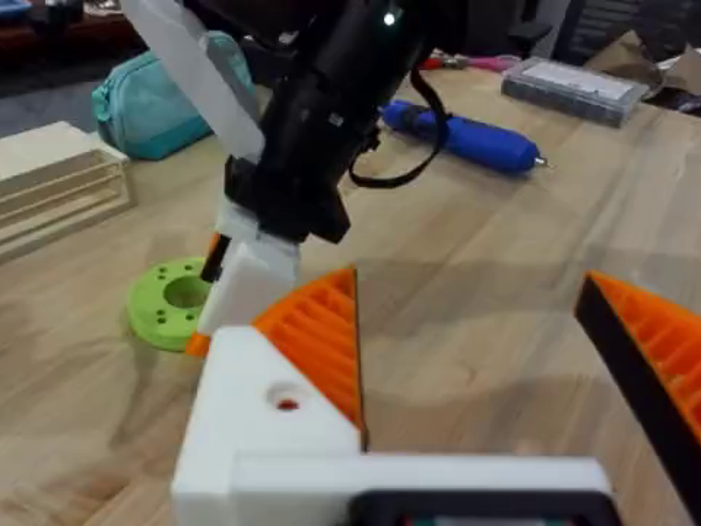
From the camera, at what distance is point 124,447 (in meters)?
0.311

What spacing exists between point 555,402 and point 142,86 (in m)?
0.505

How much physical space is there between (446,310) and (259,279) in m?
0.191

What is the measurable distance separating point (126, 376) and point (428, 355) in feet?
0.689

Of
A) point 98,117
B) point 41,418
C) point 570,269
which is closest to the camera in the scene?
point 41,418

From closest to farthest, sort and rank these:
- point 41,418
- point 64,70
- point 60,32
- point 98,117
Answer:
point 41,418, point 98,117, point 60,32, point 64,70

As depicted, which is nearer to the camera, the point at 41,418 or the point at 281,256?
the point at 281,256

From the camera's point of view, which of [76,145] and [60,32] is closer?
[76,145]

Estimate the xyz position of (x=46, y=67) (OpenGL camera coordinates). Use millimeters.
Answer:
(-806, 516, -1404)

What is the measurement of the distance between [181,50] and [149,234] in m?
0.268

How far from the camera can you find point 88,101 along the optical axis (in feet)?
4.784

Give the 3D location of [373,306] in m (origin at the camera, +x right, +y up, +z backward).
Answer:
(0.018, -0.035, -0.426)

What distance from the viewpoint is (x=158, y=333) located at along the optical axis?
1.180 ft

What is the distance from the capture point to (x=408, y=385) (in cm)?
36.5

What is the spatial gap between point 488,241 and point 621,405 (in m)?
0.196

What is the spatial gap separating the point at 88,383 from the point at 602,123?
2.441 feet

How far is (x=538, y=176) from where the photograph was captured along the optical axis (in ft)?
2.067

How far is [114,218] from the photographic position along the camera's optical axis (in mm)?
499

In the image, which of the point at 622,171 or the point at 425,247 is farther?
the point at 622,171

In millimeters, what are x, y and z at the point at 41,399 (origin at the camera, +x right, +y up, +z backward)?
(-195, -86, -333)

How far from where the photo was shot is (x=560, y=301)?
45.0 cm

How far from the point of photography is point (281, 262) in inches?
11.36

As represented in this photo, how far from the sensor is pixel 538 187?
606mm
